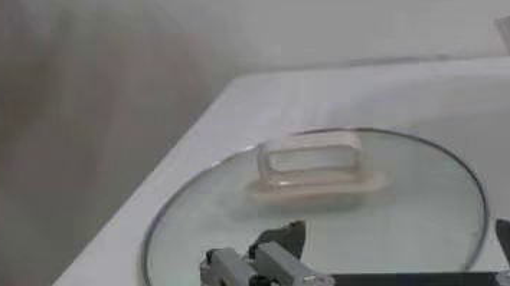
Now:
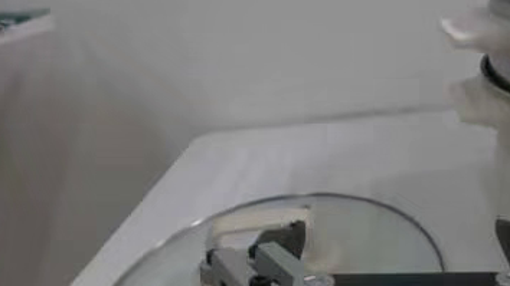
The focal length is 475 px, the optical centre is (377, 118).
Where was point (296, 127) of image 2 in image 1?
[335, 70]
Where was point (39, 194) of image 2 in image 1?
[91, 128]
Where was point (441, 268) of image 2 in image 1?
[482, 203]
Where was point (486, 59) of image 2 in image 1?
out of view
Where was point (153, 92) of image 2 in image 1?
[197, 32]
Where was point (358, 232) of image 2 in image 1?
[398, 163]
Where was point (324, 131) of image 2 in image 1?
[363, 74]
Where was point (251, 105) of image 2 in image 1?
[292, 47]
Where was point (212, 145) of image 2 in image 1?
[254, 85]
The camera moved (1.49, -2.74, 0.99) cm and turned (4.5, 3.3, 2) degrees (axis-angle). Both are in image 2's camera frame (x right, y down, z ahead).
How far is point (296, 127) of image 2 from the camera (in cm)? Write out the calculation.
Match in image 1: (335, 70)
Lens distortion: small
With the camera's turn undone = (335, 70) rotated by (-4.5, -3.3, -2) degrees = (307, 109)
Shift in y = 109 - 127 = -18 px
Pixels from centre = 109 - 118 = -9 px
Depth = (focal length * move down - pixels from centre * move ahead) / shift = (475 * (-2.74) - (-9) * 0.99) / (-18) = (-1301.5 - (-8.91)) / (-18) = -1292.59 / (-18) = 71.8 cm
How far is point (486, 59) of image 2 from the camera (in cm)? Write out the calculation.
Match in image 1: out of view, so can't triangulate
Depth: about 40.7 cm
